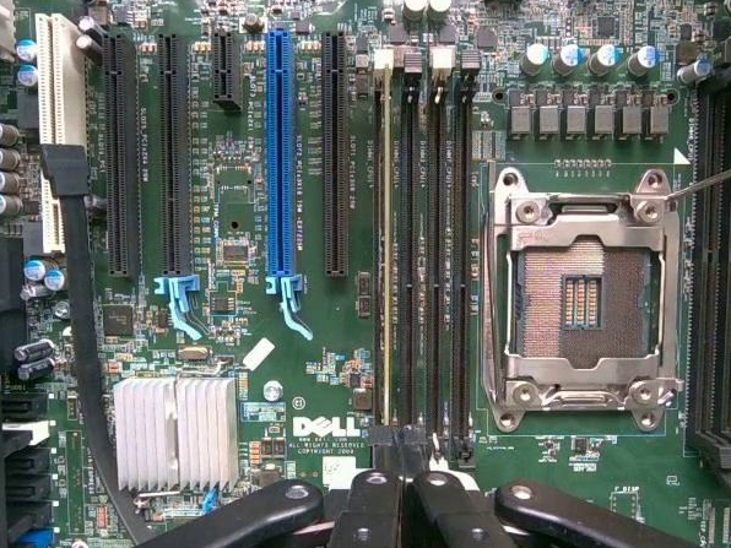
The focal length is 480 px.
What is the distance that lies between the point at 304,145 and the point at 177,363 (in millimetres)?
100

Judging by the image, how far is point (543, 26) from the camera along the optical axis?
184mm

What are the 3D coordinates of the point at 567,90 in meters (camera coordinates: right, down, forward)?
(0.077, -0.071, 0.184)

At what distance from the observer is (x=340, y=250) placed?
18.3 centimetres

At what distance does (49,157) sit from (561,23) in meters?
0.19

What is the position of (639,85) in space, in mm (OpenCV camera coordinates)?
(106, -73, 184)

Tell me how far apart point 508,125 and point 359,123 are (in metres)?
0.06

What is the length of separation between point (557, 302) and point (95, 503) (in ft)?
0.66

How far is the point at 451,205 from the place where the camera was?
0.19 m

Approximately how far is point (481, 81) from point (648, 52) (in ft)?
0.20

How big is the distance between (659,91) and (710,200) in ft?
0.15

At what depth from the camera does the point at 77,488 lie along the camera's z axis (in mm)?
195

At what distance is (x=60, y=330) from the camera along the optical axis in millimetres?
192

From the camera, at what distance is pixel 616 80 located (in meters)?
0.18

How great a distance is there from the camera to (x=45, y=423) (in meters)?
0.19

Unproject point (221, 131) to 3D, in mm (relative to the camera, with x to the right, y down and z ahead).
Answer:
(-56, -55, 188)

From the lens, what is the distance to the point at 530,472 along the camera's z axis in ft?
0.63

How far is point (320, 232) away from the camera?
18.8 centimetres
